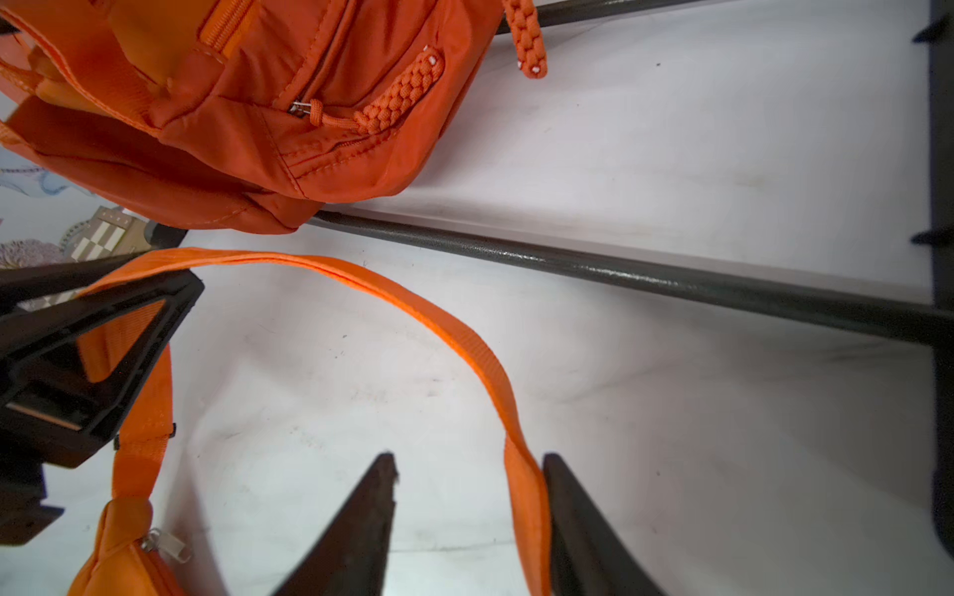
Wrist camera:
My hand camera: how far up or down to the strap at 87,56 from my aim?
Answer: Jog 0.105 meters up.
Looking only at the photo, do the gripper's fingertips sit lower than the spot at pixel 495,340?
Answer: Yes.
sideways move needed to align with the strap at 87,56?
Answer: 0.150 meters left, roughly.
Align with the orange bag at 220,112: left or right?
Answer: Left.
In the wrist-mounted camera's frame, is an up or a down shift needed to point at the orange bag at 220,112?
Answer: Up, in the camera frame.
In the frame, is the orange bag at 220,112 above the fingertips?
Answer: Yes.
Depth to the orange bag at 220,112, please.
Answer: Looks like 0.162 meters.
